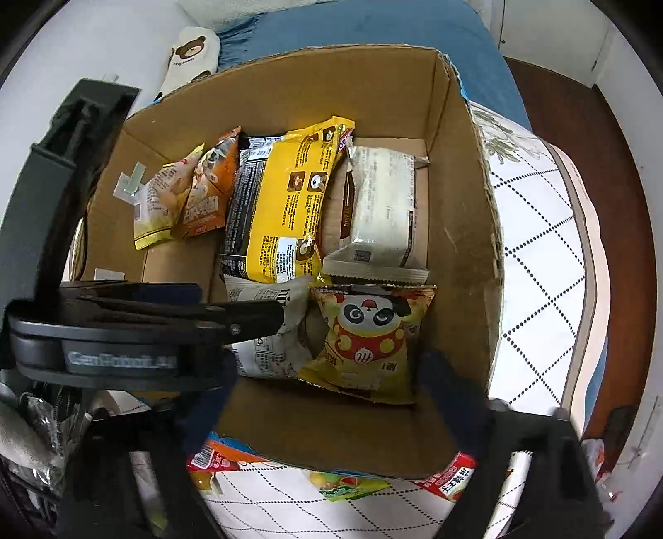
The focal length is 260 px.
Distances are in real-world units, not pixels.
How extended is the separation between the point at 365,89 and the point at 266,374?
0.235 m

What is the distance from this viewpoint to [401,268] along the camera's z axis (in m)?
0.183

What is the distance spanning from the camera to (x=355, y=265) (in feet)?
0.601

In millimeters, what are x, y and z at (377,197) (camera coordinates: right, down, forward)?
(34, -59, 171)

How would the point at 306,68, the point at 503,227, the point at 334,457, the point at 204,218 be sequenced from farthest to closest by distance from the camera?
the point at 204,218
the point at 503,227
the point at 306,68
the point at 334,457

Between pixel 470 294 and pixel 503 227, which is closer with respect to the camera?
pixel 470 294

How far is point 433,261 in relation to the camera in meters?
0.176

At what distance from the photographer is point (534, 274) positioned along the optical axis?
0.164m

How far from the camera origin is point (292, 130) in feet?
0.716

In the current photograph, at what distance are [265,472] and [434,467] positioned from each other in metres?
0.218

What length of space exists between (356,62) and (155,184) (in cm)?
22.1

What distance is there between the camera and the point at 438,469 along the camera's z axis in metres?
0.082

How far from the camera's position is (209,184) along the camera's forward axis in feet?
0.675

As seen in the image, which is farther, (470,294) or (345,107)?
(345,107)

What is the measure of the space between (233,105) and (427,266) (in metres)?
0.221

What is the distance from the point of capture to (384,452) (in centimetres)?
10.4

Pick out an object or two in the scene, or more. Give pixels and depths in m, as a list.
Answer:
- orange panda pack (206, 191): 0.204 m
- yellow panda pack (368, 336): 0.151 m
- big yellow-and-black bag (281, 207): 0.189 m
- pale yellow pack (159, 207): 0.208 m
- white printed pack (275, 356): 0.173 m
- white quilted cloth (534, 231): 0.168 m

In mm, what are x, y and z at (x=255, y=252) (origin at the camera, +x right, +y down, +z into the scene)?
(-57, -22, 192)
